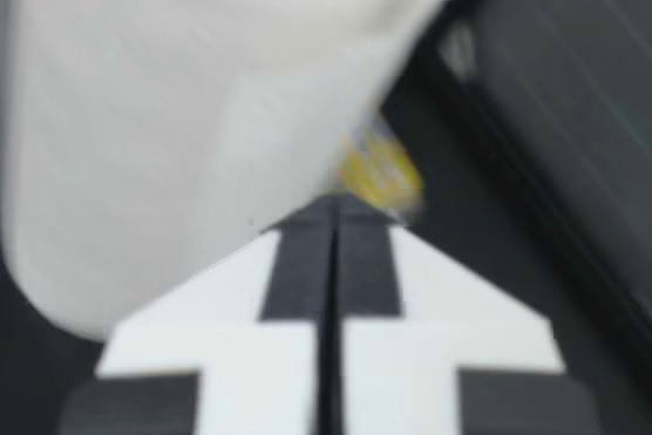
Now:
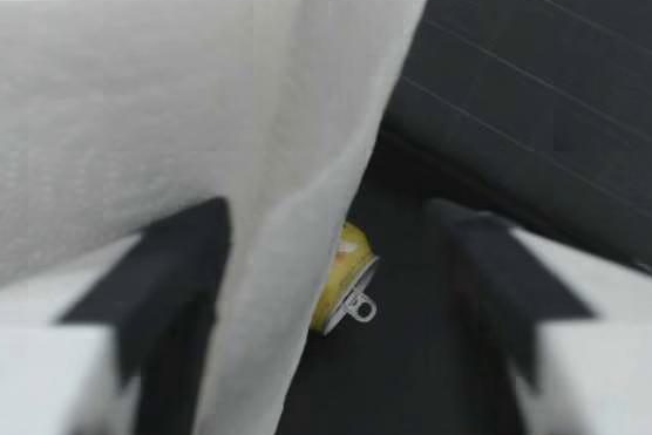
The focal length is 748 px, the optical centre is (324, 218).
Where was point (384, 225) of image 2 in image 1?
[444, 165]
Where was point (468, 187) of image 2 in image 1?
[531, 162]
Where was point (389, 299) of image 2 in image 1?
[419, 223]
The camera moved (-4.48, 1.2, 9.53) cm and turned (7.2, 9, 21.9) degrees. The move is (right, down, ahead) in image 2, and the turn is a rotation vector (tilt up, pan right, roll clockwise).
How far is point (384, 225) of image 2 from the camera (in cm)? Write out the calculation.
Match in image 1: (444, 165)
Lens distortion: small
Corrected for the turn = (444, 165) rotated by (-7.2, -9, -21.9) degrees = (318, 239)
Parallax in x = 318 - 384 = -66 px
Pixels from centre = 318 - 324 = -6 px
Depth = (focal length * move right - pixels from centre * move ahead) / parallax = (748 * (-4.48) - (-6) * 9.53) / (-66) = (-3351.04 - (-57.18)) / (-66) = -3293.86 / (-66) = 49.9 cm
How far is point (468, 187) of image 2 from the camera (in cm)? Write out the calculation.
Match in image 1: (531, 162)
Lens distortion: small
Corrected for the turn = (531, 162) rotated by (-7.2, -9, -21.9) degrees = (394, 205)
Parallax in x = 394 - 468 = -74 px
Pixels from centre = 394 - 324 = 70 px
Depth = (focal length * move right - pixels from centre * move ahead) / parallax = (748 * (-4.48) - 70 * 9.53) / (-74) = (-3351.04 - 667.1) / (-74) = -4018.14 / (-74) = 54.3 cm
